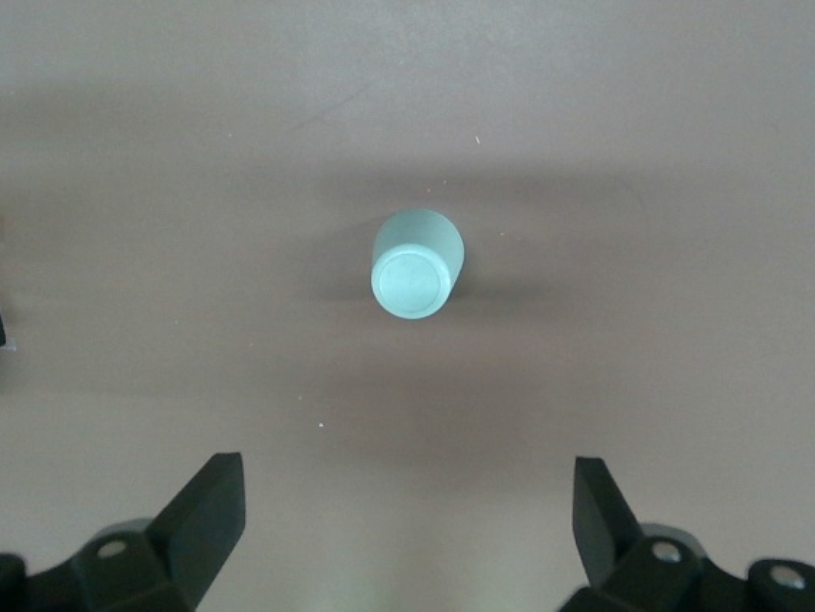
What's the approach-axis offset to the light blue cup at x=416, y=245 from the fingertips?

Looks like 9.4 in.

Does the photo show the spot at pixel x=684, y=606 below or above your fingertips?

In the photo, the spot at pixel x=684, y=606 is below the fingertips.

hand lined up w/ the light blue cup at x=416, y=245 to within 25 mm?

no

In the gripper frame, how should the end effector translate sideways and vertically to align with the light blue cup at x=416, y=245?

It's 0.5 in left and 1.8 in up in the gripper's frame.

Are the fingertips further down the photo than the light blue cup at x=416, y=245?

Yes.

